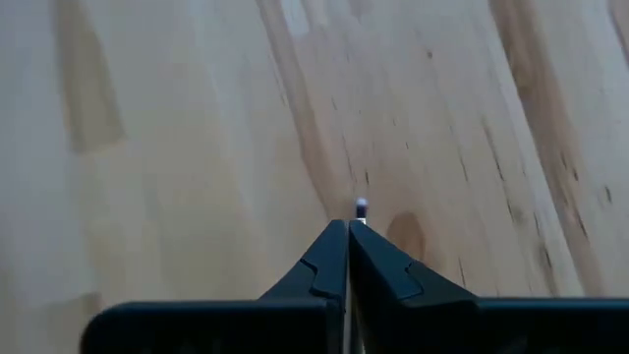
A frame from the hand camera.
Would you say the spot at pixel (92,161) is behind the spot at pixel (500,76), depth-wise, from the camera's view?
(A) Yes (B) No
A
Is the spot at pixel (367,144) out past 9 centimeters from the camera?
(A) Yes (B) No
A
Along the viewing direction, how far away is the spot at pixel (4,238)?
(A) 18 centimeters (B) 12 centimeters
A
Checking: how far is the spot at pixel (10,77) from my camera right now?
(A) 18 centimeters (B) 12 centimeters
A
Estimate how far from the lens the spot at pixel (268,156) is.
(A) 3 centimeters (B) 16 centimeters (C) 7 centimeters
B
